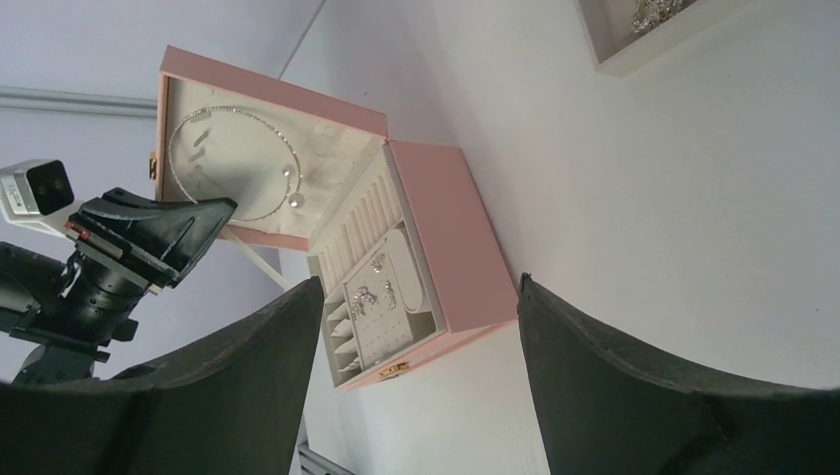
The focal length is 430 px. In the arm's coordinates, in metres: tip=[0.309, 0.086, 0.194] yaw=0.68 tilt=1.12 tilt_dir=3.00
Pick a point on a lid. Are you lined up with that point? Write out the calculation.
Lid: pixel (272, 145)
Going straight down, the gripper lands at: (668, 235)
Offset right in the picture ≈ -0.277 m
Offset up in the picture ≈ 0.057 m
Picture right, in the arm's axes = (cos(yaw), sin(yaw)) = (cos(0.68), sin(0.68)) = (0.778, 0.629)
Picture up, in the arm's axes = (-sin(yaw), cos(yaw)) = (-0.629, 0.778)
Move = offset right * picture right + offset up * picture up = -0.277 * (0.778, 0.629) + 0.057 * (-0.629, 0.778) = (-0.251, -0.130) m
Goal = tip + move = (0.309, 0.086) + (-0.251, -0.130) = (0.058, -0.044) m
Distance to move = sqrt((-0.251)^2 + (-0.130)^2) = 0.283 m
Lined up (within 0.02 m)? 0.283 >= 0.02, so no
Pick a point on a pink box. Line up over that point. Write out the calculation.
Pink box: pixel (389, 190)
Going straight down, the gripper lands at: (668, 235)
Offset right in the picture ≈ -0.208 m
Offset up in the picture ≈ 0.018 m
Picture right, in the arm's axes = (cos(yaw), sin(yaw)) = (cos(0.68), sin(0.68)) = (0.778, 0.629)
Picture up, in the arm's axes = (-sin(yaw), cos(yaw)) = (-0.629, 0.778)
Move = offset right * picture right + offset up * picture up = -0.208 * (0.778, 0.629) + 0.018 * (-0.629, 0.778) = (-0.173, -0.117) m
Goal = tip + move = (0.309, 0.086) + (-0.173, -0.117) = (0.136, -0.031) m
Distance to move = sqrt((-0.173)^2 + (-0.117)^2) = 0.209 m
Lined up already (within 0.02 m)? 0.209 >= 0.02, so no
